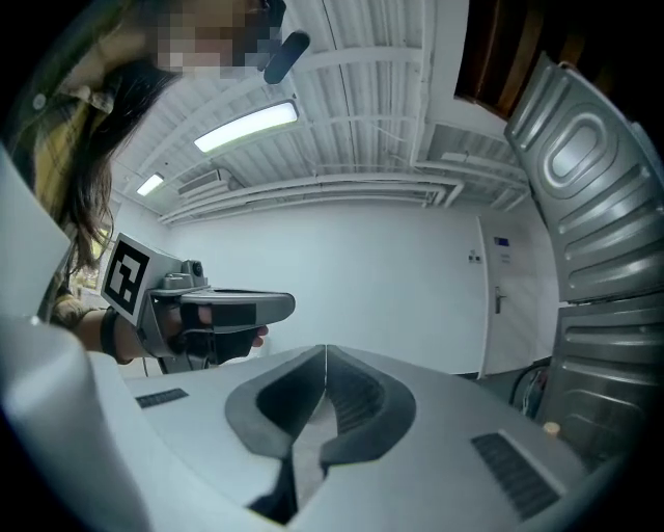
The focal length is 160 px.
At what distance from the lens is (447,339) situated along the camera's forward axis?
1.43m

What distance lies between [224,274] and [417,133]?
3.10m

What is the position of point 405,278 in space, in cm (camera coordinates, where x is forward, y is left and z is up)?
(170.5, -87.7, -12.6)

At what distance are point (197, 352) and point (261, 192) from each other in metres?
2.40

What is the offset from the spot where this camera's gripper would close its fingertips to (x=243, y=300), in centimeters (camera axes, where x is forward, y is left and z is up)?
(2.3, 7.1, 2.4)

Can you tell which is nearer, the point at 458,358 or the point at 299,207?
the point at 458,358

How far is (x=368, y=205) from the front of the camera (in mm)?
2003

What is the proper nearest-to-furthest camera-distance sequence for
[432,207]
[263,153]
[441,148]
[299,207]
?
[441,148] → [263,153] → [432,207] → [299,207]

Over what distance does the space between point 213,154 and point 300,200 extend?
130.8cm

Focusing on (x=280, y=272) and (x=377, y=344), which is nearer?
(x=377, y=344)

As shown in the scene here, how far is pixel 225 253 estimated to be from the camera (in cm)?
242.1

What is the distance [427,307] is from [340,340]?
107.1 cm

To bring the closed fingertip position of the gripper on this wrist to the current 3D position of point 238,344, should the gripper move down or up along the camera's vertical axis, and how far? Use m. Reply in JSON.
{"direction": "down", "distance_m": 0.035}

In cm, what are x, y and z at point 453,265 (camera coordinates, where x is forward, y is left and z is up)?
(158.5, -149.1, 3.2)

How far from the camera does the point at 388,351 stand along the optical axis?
156.9 cm

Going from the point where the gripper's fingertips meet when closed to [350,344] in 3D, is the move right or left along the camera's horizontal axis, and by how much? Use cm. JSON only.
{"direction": "right", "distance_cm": 24.5}

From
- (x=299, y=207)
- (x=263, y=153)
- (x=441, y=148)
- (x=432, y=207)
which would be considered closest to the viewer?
(x=441, y=148)

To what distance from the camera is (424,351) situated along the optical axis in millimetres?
1470

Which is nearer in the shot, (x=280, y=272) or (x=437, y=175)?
(x=437, y=175)

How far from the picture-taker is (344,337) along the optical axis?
1.72m

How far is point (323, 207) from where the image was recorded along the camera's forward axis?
2.15 m

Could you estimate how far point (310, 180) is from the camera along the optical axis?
5.719ft

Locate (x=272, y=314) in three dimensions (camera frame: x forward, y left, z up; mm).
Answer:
(144, 56, -45)

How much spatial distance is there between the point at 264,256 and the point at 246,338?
2218 millimetres

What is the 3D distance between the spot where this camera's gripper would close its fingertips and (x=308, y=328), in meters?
1.87

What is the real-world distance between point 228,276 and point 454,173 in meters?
3.48

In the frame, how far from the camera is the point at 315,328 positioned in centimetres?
181.2
